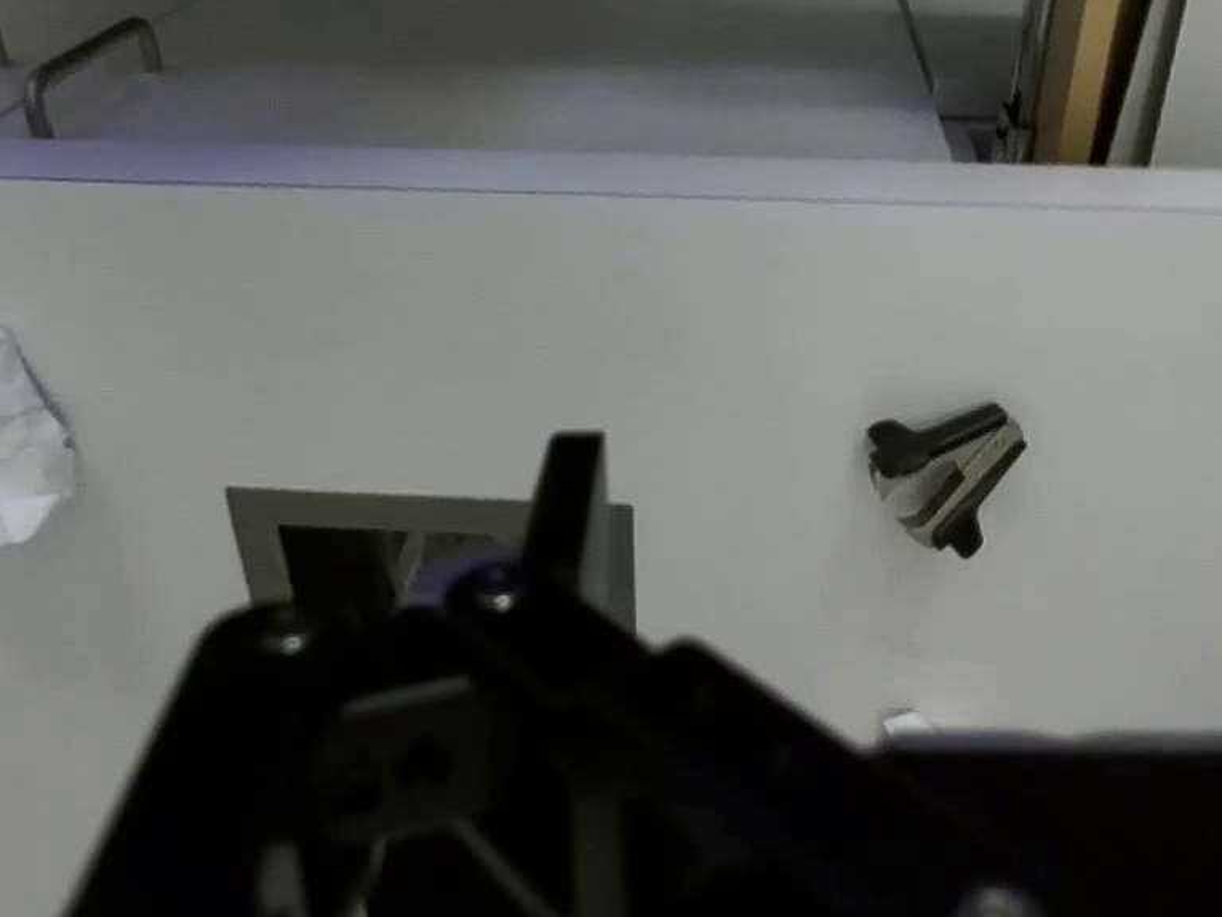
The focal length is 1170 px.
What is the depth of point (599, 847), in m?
0.098
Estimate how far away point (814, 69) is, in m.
0.545
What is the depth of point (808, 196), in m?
0.394
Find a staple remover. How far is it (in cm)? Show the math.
Position in the image: (946, 477)
Opposite edges: (866, 430), (992, 489)
Apparent span = √((992 − 866)² + (489 − 430)²) = 139 px
Actual span ≈ 4.9 cm
Depth = focal length × actual span ÷ apparent span = 1170 × 4.9 ÷ 139 = 41.2 cm
